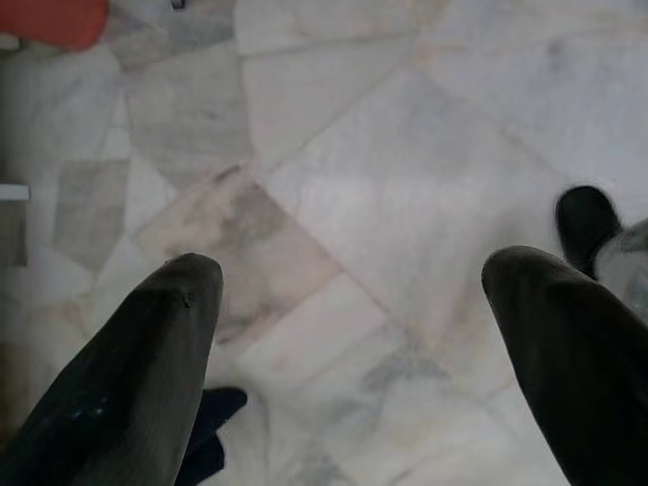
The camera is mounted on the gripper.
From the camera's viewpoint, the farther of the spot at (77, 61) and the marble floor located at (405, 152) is the spot at (77, 61).
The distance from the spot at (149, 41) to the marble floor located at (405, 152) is 23.7in.
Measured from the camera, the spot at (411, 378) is 25.3in away.
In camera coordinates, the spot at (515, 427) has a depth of 23.1in.
